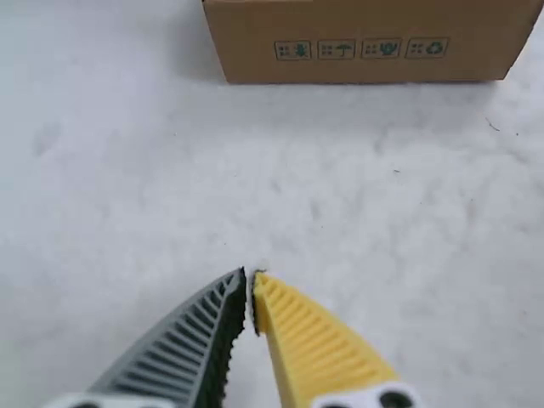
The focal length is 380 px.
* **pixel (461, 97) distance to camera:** 22 centimetres.
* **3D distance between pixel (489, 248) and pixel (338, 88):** 12 centimetres.
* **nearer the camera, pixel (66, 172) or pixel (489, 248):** Pixel (489, 248).
